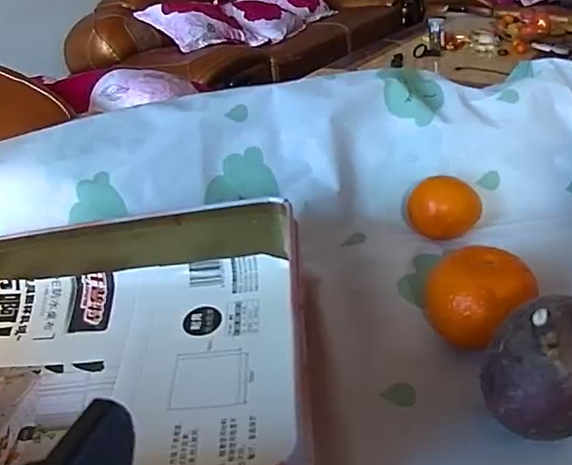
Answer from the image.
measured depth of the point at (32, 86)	114 centimetres.
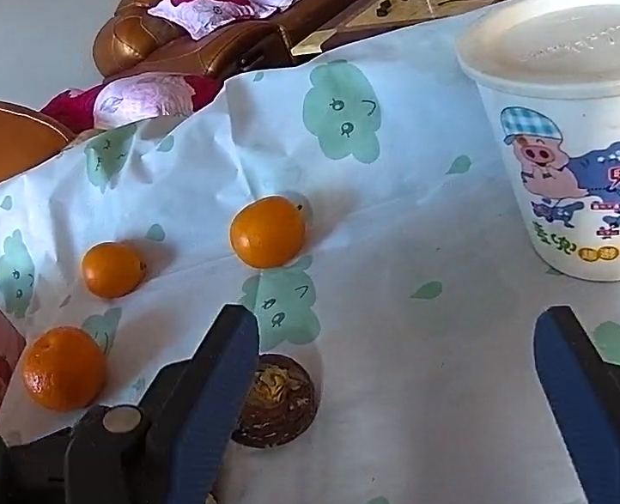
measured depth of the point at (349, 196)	29 centimetres.
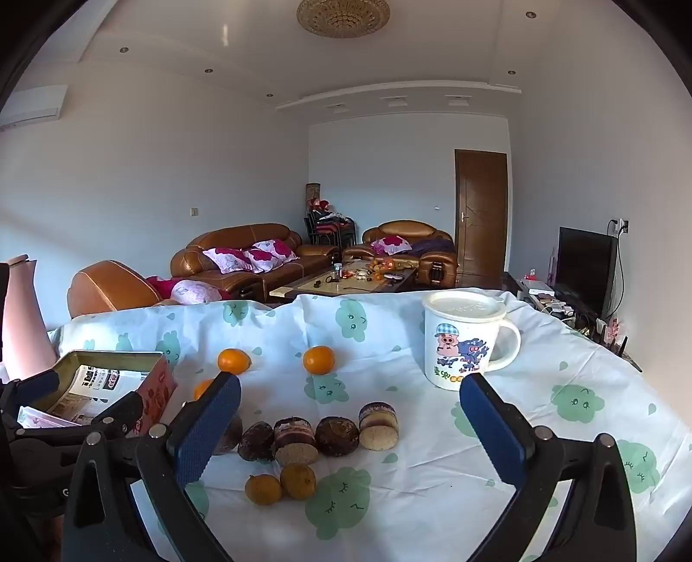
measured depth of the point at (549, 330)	28 centimetres.
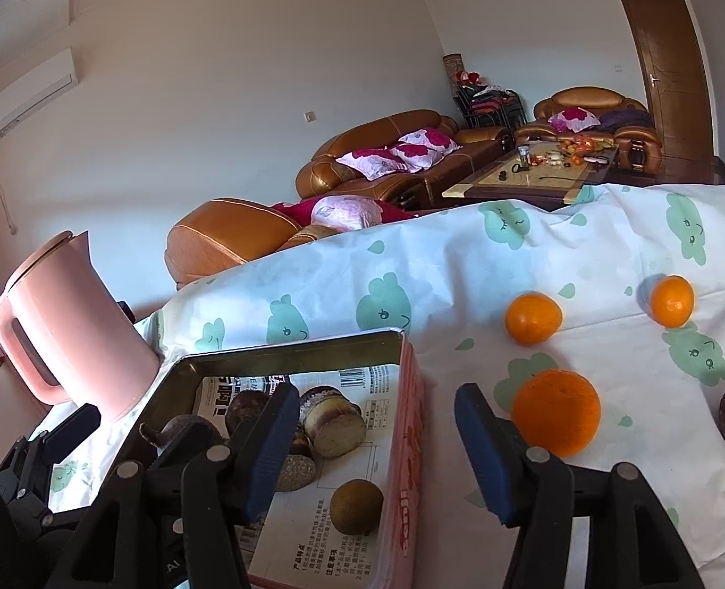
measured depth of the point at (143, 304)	192 centimetres.
